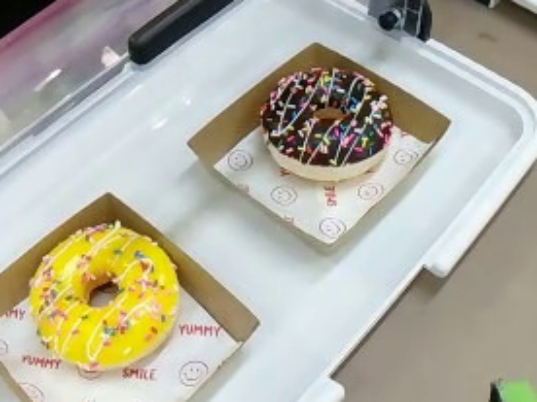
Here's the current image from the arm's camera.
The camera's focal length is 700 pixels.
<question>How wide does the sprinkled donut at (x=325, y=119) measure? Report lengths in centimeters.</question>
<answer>Best guess: 9.1 cm.</answer>
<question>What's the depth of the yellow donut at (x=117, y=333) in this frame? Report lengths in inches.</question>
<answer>Depth: 15.8 in.</answer>
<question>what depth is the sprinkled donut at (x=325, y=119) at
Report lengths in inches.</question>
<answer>Around 19.1 in.</answer>
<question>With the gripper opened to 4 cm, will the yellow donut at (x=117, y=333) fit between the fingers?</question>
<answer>No.</answer>
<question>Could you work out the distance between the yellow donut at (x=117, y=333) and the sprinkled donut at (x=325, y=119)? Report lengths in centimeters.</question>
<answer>Just about 20.3 cm.</answer>
